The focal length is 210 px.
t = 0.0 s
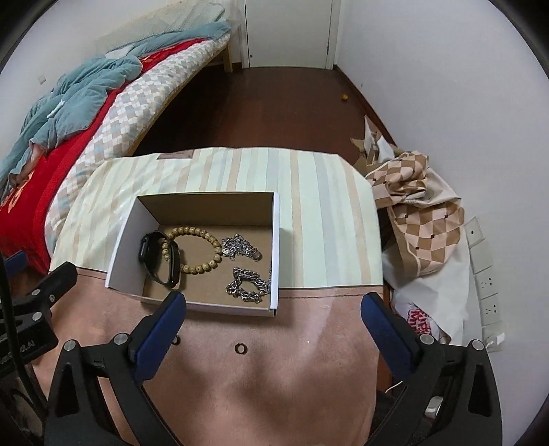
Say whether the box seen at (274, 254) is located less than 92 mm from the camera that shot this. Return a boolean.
False
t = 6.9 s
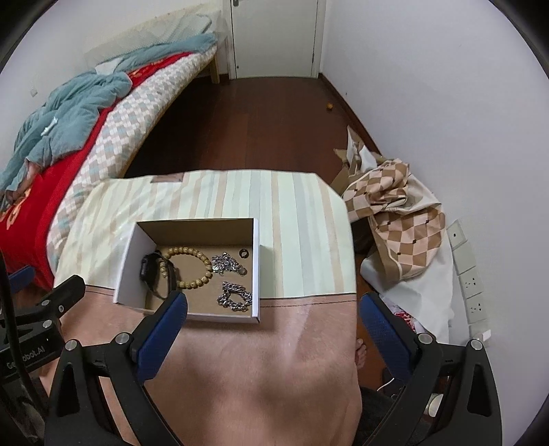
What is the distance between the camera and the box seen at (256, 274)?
222 mm.
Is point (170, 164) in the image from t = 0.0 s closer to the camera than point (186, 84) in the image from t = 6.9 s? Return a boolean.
True
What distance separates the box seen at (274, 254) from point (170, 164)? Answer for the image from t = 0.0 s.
280 mm.
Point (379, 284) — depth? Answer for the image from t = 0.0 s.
240 mm.
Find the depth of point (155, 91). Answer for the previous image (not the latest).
549 mm.
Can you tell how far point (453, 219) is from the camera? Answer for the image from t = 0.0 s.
467 mm.
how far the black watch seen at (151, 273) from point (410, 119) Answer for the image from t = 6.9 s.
1050 mm.
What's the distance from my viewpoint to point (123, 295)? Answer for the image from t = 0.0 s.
231 mm.
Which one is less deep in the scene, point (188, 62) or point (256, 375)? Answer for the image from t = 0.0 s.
Point (256, 375).
